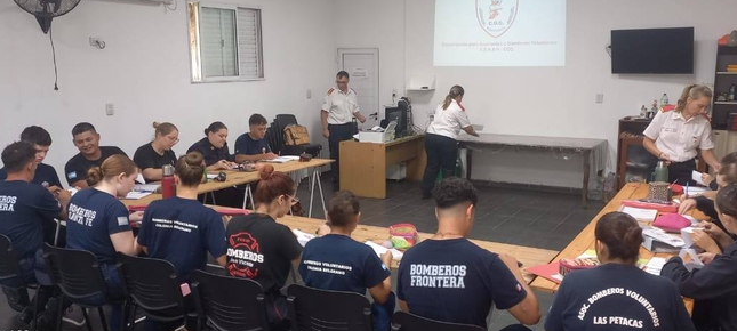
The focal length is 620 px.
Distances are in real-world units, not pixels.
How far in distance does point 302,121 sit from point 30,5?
4.24 meters

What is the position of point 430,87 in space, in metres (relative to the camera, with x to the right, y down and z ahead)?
(0.87, -1.10, 8.64)

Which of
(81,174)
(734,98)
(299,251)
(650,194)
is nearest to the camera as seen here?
(299,251)

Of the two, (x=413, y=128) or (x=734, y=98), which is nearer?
(x=734, y=98)

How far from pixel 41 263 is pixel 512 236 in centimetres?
395

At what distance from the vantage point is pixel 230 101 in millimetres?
7693

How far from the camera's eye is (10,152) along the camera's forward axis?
3606mm

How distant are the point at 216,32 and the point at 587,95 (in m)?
4.62

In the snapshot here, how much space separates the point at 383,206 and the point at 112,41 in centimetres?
335

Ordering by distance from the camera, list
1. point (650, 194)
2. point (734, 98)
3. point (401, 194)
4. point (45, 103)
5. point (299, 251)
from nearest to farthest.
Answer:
1. point (299, 251)
2. point (650, 194)
3. point (45, 103)
4. point (734, 98)
5. point (401, 194)

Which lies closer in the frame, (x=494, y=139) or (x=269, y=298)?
(x=269, y=298)

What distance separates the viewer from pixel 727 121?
6.72 m

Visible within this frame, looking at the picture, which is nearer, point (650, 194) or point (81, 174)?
point (650, 194)

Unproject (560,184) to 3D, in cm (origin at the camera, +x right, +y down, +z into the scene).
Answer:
(252, 25, 802)

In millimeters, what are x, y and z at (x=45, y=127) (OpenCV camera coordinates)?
(-2848, -338, 5623)

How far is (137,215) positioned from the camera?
384 cm

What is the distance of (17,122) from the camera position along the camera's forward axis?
543 cm

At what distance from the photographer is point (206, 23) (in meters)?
7.35

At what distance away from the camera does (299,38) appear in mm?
8739

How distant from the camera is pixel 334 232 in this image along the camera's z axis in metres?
2.65

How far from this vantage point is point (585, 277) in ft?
6.52

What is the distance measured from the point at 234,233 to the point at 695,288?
76.8 inches

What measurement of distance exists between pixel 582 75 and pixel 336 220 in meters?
5.92
